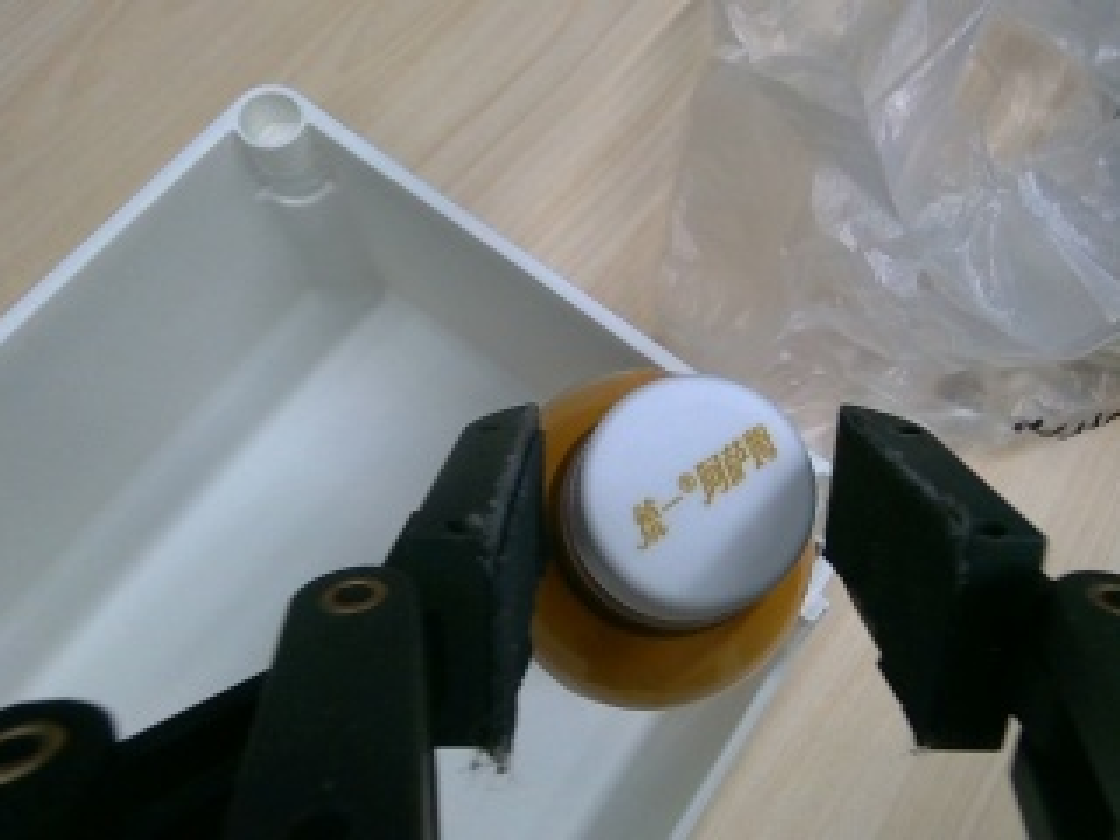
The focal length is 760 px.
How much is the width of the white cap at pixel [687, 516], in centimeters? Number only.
3.0
